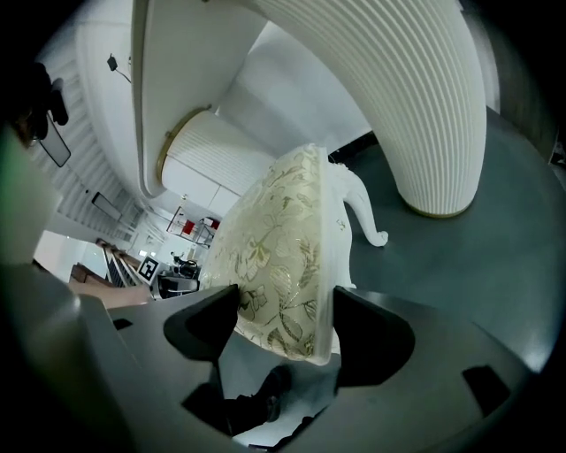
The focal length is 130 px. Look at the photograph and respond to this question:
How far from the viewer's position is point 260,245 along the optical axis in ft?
0.34

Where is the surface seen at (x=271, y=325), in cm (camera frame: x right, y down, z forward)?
(-0.9, 7.0, 7.9)

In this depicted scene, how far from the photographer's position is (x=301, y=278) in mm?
80

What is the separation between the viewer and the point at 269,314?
8.2cm

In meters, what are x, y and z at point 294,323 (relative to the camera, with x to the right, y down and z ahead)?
(0.007, 0.062, 0.072)

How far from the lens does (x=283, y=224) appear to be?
0.10 metres

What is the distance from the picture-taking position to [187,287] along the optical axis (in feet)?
0.79

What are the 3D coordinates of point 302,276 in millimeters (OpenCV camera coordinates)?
(12, 33, 80)

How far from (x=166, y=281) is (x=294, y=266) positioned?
328mm

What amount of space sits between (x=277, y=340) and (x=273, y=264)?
54 millimetres

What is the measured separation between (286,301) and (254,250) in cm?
4.5

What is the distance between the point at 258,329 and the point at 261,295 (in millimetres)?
28

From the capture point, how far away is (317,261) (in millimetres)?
81

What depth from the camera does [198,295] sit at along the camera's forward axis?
64 millimetres

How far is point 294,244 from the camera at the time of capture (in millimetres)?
90

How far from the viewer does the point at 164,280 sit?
0.762 feet
